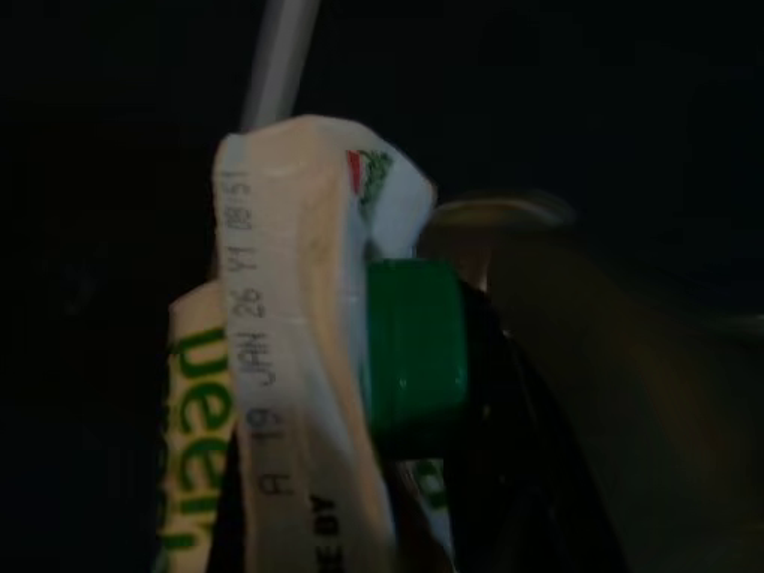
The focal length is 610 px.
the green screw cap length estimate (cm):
2.6
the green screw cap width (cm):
1.3
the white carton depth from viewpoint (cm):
7.5
